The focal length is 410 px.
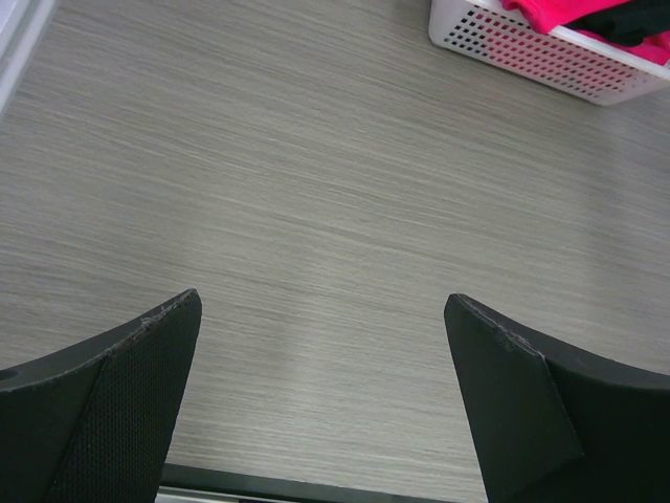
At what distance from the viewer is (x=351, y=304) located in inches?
15.56

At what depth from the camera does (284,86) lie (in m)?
0.437

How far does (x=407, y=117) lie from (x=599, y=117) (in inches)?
11.24

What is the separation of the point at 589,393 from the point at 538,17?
0.427 m

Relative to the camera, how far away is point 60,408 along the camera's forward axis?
0.234ft

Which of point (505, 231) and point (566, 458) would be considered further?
point (505, 231)

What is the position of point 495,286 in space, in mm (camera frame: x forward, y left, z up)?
(441, -172, -35)

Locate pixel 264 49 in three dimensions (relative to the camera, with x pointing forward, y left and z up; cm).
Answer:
(44.2, 7.8, 22.1)

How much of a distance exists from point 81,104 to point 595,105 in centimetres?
61.7

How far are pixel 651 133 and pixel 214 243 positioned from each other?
1.981 feet

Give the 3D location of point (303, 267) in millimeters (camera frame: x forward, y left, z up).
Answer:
(392, 31, -13)

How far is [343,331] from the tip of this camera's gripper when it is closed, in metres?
0.244

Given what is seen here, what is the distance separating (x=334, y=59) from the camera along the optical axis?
462 mm

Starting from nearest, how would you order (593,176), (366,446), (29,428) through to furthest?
(29,428) < (366,446) < (593,176)

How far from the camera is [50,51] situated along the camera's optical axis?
15.10 inches

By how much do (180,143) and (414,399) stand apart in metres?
0.331

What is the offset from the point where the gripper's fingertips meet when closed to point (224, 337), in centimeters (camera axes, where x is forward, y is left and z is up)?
(20.9, 9.4, -5.5)

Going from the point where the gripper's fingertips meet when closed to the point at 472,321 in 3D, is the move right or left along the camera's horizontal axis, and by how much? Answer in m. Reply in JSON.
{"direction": "right", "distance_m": 0.045}

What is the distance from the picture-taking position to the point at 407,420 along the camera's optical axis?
0.381 metres

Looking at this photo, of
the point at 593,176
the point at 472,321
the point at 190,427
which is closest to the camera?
the point at 472,321

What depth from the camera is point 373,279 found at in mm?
407

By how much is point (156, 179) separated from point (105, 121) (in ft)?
0.243

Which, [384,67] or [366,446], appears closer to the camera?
[366,446]

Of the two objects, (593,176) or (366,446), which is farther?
(593,176)

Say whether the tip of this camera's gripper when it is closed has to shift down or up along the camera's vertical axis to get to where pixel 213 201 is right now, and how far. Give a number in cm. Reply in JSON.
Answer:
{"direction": "up", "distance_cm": 6.7}

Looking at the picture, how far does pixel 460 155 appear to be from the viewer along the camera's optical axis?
0.472 metres

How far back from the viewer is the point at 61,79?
37.9 centimetres
